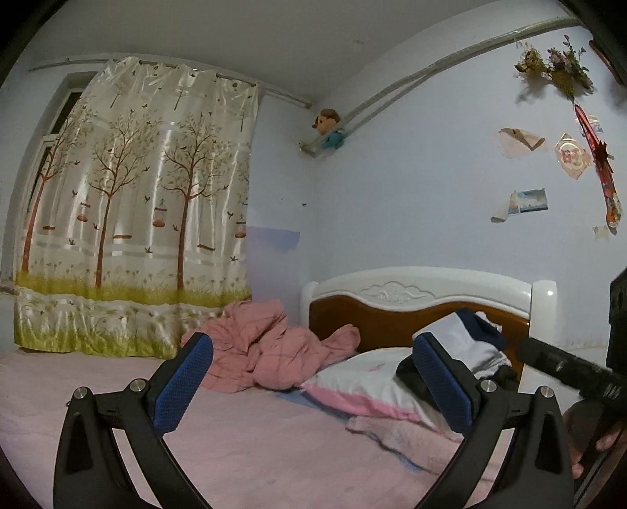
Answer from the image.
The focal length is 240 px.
Which lies at a shorter distance from the camera: the tree-print curtain located at column 136, row 204 or the pink bed sheet located at column 234, row 431? Answer: The pink bed sheet.
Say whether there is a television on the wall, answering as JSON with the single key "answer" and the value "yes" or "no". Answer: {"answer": "no"}
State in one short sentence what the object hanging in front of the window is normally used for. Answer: It is normally used to block light and give privacy.
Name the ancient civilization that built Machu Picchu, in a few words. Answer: The Inca
Which sits further from the lens, the point at column 452, row 129 or the point at column 359, row 282? Answer: The point at column 359, row 282.
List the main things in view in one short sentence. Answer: There is a bed with a white and brown headboard, a pillow, a pink quilt, some clothes, a curtain with trees on it, a small doll, wall decorations and a black gripper.
